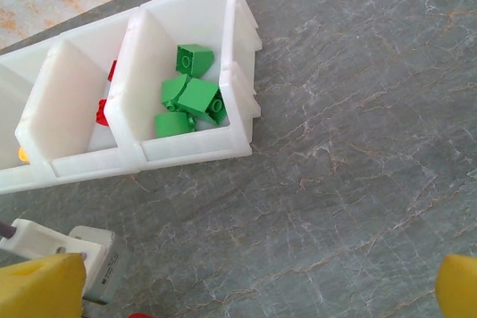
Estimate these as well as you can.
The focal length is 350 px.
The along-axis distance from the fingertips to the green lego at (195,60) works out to 327 millimetres.
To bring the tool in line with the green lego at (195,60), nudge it left.
